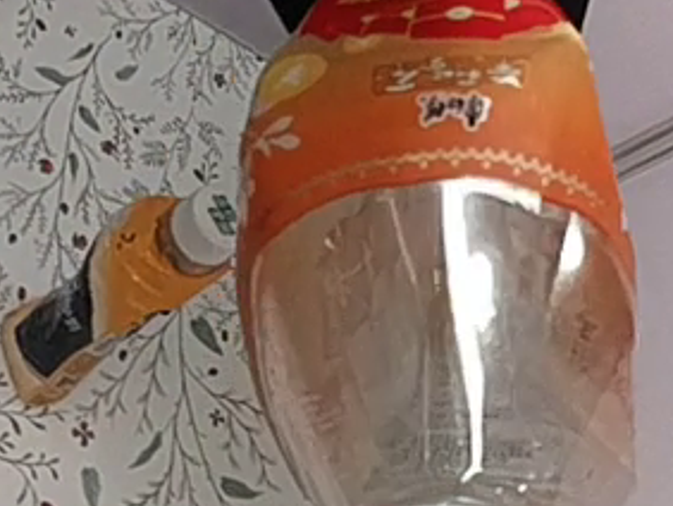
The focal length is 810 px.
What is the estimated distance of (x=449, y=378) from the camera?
0.097m

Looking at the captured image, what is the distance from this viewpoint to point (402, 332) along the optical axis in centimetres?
10.1

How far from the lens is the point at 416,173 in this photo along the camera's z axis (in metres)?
0.106

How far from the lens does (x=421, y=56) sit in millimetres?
118

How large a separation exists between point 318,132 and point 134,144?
1.647ft

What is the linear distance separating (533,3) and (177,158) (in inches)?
20.22

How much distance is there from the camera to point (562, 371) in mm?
101

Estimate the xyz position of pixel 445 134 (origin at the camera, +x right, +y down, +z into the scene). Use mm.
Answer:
(15, -16, 108)

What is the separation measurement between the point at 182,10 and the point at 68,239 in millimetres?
259

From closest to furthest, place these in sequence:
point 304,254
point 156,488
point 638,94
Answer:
point 304,254
point 156,488
point 638,94

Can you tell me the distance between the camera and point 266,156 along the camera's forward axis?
0.392 ft

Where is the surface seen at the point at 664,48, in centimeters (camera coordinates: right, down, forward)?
(33.7, -21.2, 77.5)

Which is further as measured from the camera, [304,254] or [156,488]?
[156,488]

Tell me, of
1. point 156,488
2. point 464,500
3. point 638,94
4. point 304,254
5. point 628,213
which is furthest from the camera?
point 628,213

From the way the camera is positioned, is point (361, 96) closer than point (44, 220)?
Yes

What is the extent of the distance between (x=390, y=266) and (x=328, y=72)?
0.034 m

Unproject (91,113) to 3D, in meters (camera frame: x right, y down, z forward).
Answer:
(-0.180, -0.100, 0.572)

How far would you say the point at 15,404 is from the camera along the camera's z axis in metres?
0.452

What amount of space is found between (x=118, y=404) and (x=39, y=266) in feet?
0.330

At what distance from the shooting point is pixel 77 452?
46.9 cm

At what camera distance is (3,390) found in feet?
1.481

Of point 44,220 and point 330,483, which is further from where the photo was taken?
point 44,220

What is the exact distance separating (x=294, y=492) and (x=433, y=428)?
49.9cm
